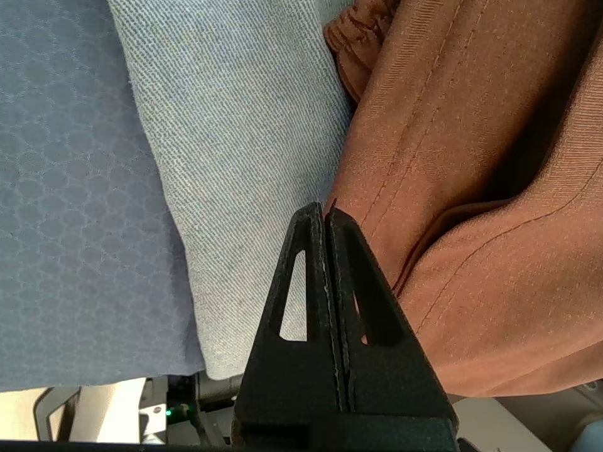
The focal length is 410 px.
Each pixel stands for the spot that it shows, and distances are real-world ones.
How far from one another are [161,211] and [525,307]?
163 mm

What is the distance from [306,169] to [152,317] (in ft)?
0.31

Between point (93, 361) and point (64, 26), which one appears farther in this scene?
point (93, 361)

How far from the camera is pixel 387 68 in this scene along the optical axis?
12.8cm

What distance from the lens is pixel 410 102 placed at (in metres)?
0.14

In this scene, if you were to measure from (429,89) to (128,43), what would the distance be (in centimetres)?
9.5

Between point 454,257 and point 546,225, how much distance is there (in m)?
0.04

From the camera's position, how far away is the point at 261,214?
16.8cm

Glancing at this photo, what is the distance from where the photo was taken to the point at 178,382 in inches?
28.90

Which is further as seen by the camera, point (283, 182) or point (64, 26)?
point (283, 182)

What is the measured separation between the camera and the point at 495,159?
154 millimetres

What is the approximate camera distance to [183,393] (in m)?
0.75

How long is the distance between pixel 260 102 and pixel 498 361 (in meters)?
0.17

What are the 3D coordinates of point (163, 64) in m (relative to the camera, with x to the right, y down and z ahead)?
(-0.043, -0.050, 0.125)

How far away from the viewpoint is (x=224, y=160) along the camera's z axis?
5.86 inches

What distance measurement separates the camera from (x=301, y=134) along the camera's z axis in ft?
0.52

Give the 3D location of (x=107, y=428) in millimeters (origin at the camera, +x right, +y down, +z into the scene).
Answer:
(-294, 306, 595)

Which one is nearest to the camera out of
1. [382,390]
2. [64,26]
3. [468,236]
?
[382,390]

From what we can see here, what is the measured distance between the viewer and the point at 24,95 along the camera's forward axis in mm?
121

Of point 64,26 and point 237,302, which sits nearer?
point 64,26

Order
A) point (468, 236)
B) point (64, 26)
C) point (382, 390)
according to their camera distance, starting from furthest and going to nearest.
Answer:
point (468, 236)
point (64, 26)
point (382, 390)

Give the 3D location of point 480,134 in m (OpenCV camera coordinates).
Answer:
(0.063, -0.033, 0.147)

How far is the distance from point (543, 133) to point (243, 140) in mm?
106
